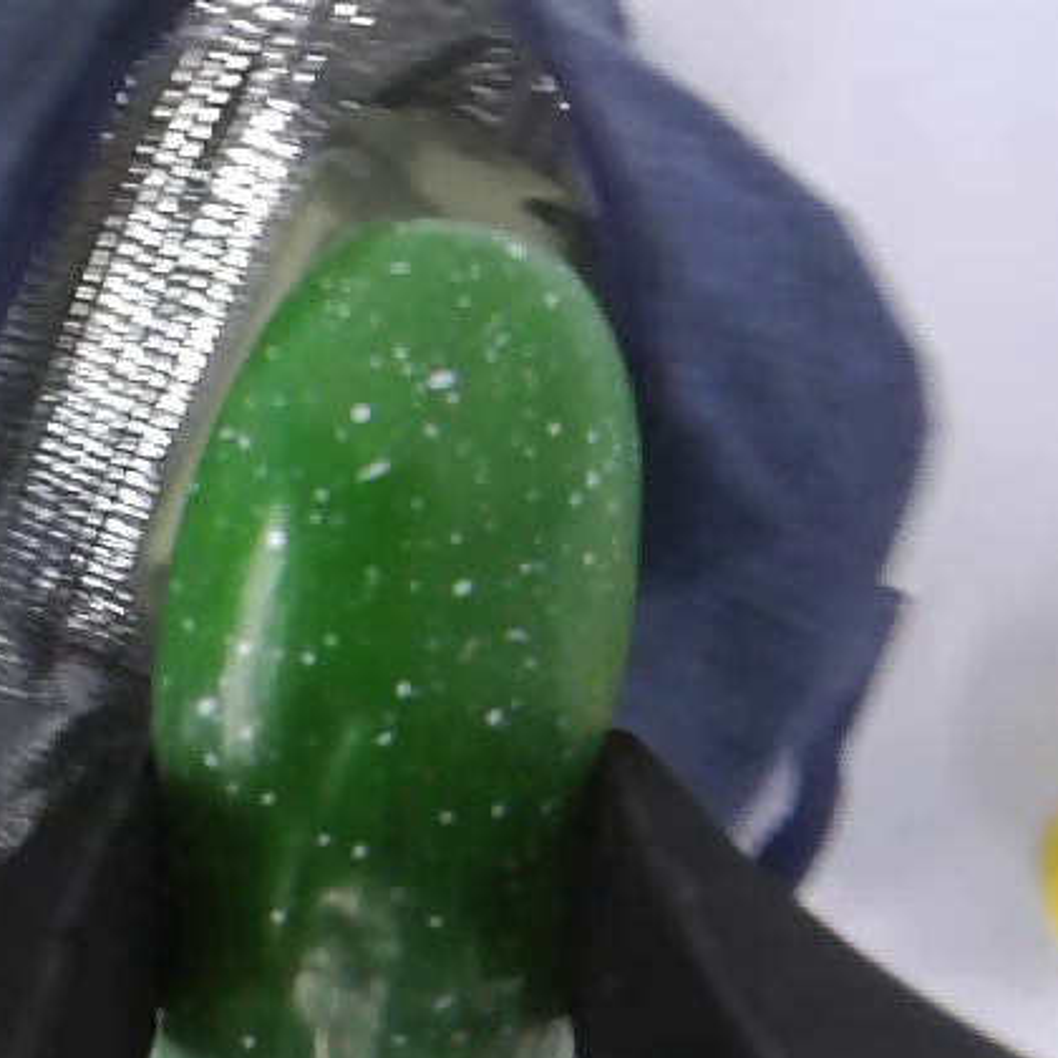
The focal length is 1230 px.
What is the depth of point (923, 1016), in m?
0.07
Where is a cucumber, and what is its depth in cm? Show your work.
Pixel: (396, 615)
Edges: (153, 693), (595, 755)
Size in pixels = √((595 − 153)² + (755 − 693)²) = 446 px
True size ≈ 3.9 cm
Depth = focal length × true size ÷ size in pixels = 1230 × 3.9 ÷ 446 = 10.8 cm
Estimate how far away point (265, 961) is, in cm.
10.3
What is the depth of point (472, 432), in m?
0.10
